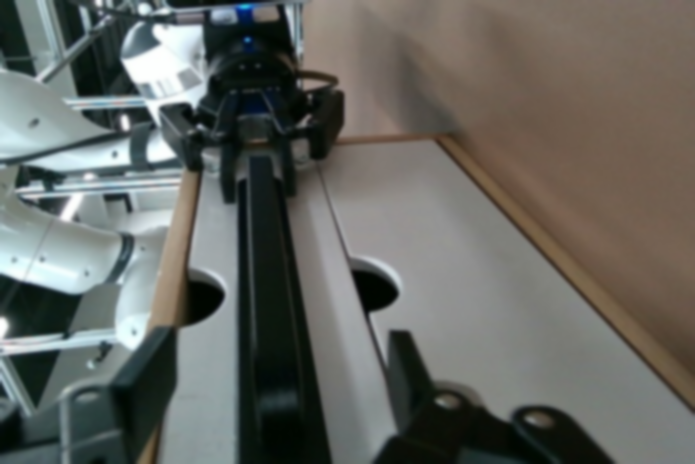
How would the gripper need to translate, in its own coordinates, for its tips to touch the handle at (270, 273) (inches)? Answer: left 0.2 inches / up 0.9 inches / forward 0.5 inches
